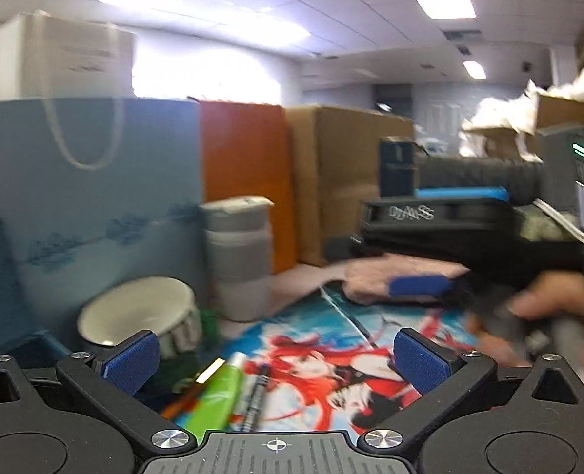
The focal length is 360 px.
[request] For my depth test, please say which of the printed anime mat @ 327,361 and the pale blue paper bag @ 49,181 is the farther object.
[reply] the printed anime mat
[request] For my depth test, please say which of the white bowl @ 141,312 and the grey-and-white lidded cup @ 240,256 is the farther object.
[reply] the grey-and-white lidded cup
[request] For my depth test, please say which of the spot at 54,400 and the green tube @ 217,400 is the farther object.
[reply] the green tube @ 217,400
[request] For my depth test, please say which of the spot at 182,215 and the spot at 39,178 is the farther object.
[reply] the spot at 182,215
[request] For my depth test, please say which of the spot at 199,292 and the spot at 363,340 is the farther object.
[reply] the spot at 199,292
